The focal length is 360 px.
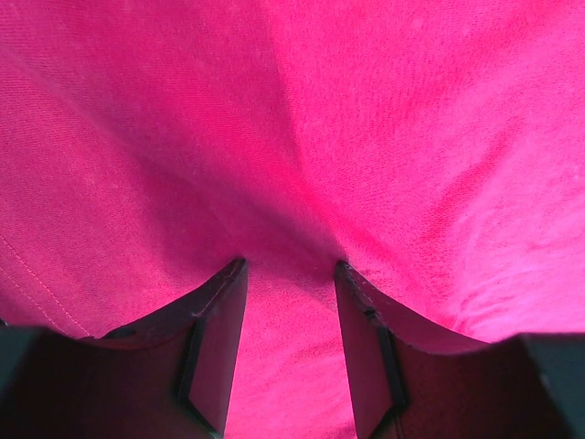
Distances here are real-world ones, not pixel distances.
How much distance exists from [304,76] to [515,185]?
0.341 feet

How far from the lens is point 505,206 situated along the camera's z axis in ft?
0.514

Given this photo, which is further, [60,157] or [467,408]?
[60,157]

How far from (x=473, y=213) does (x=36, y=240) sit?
0.174 metres

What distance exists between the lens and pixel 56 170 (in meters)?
0.114

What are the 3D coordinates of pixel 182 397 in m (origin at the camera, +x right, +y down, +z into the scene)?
(-0.022, 0.034, 0.069)

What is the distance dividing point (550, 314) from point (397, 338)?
0.637 ft

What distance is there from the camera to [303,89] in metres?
0.115

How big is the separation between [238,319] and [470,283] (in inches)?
4.75

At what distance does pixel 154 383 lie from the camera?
0.056 m

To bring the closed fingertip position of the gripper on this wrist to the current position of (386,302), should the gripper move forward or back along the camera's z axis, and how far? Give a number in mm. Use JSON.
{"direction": "back", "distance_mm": 52}

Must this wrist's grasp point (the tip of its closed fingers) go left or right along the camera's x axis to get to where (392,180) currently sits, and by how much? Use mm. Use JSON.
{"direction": "right", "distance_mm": 41}

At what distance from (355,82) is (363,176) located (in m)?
0.035

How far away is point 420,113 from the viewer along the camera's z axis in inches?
4.98

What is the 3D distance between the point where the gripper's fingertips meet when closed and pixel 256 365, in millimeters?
67

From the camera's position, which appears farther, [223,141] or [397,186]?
[397,186]

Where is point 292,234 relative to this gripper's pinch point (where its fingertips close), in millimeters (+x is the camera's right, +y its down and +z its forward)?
(1, -15, -4)

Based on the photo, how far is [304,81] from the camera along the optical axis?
0.374ft

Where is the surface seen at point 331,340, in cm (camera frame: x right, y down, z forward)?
(1.9, 6.1, 18.5)

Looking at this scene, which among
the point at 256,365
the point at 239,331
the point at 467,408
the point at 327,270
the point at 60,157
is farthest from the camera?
the point at 256,365

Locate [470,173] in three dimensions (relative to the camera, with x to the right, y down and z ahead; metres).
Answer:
(0.072, -0.020, 0.144)

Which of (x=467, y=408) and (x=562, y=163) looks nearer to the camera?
(x=467, y=408)

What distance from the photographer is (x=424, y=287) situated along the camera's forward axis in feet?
0.578

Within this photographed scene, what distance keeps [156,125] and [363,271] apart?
105 mm

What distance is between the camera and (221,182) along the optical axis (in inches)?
5.00

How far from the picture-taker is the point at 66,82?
0.102 meters

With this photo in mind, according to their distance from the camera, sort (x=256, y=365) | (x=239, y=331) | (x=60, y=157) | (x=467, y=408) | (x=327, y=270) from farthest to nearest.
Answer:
(x=256, y=365) > (x=327, y=270) > (x=239, y=331) > (x=60, y=157) > (x=467, y=408)
